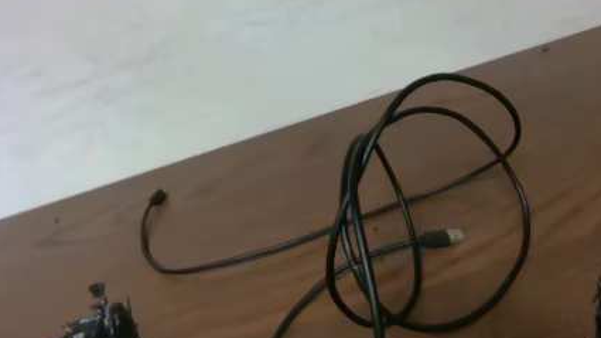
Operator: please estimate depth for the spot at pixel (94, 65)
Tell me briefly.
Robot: The camera is 57.7 centimeters from the spot at pixel (94, 65).
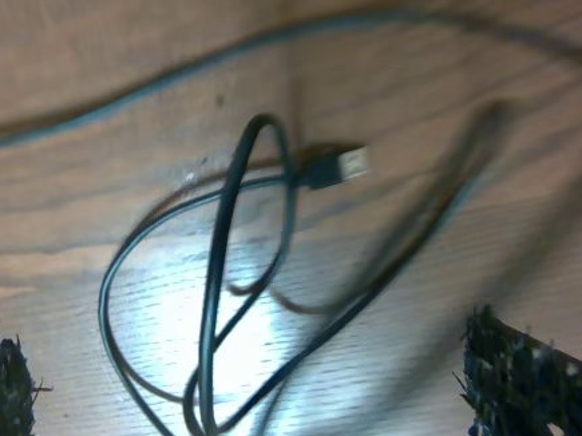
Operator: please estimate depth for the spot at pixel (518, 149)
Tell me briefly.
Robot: The camera is 21.3 centimeters from the spot at pixel (518, 149).
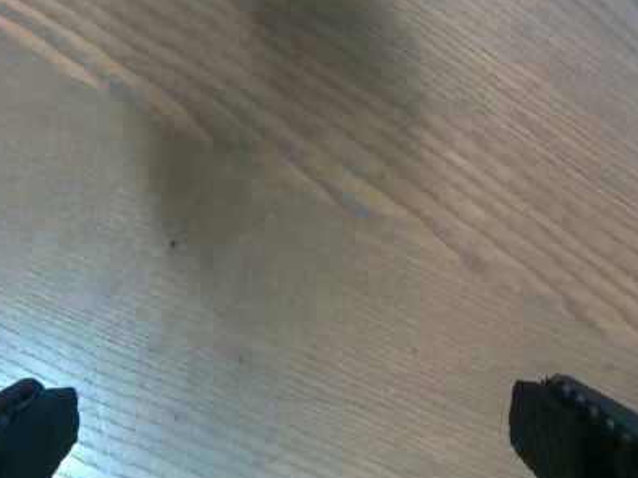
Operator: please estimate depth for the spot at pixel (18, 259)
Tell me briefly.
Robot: The camera is 24.1 centimeters from the spot at pixel (18, 259).
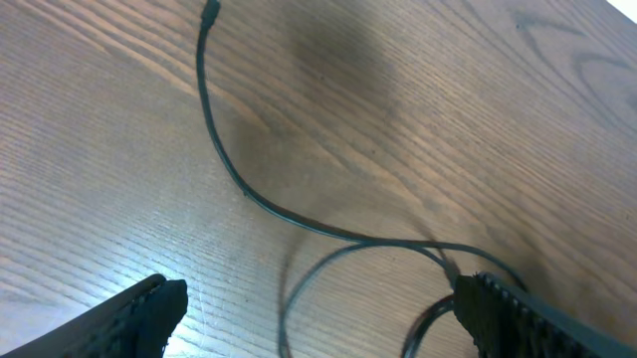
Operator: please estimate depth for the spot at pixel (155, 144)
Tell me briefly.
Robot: The camera is 25.1 centimeters from the spot at pixel (155, 144).
